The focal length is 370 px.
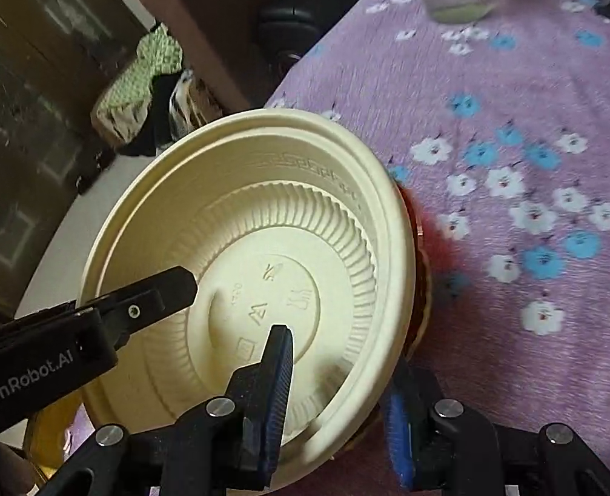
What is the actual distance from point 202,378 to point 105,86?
3130 mm

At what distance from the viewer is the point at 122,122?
6.337 feet

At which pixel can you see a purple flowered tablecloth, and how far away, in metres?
[577,124], 0.185 metres

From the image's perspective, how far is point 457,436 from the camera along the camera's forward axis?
0.214 feet

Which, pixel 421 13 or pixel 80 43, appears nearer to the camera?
pixel 421 13

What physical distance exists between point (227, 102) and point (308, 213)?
4.414ft

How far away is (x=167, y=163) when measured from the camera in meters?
0.163

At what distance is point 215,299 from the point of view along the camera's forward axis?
174 millimetres

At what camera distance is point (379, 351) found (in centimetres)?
8.9

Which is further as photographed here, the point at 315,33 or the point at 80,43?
the point at 80,43

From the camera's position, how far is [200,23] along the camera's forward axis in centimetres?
101.4

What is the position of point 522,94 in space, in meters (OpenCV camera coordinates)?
(0.154, -0.110, 0.216)

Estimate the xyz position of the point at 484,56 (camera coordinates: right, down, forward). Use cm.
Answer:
(14.4, -15.7, 24.9)

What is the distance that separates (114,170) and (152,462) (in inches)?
105.10

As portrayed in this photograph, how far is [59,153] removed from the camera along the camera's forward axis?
7.736 feet

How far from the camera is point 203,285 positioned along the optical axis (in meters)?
0.180

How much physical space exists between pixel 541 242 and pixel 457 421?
0.141 meters

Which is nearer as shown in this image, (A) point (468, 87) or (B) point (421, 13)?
(A) point (468, 87)

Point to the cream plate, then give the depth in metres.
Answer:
(274, 270), 0.164 metres
